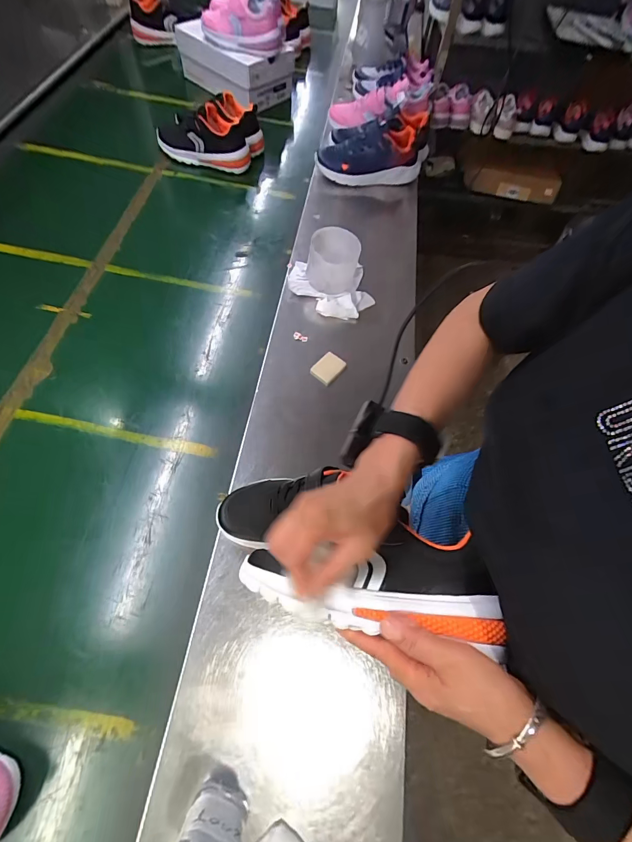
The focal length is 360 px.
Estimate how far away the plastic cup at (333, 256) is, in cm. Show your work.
Endpoints: (333, 226), (333, 295)
Actual size ≈ 13.4 cm
Size in pixels = 295 - 226 = 69 px
Distance = focal length × actual size / size in pixels = 360 × 13.4 / 69 = 69.9 cm
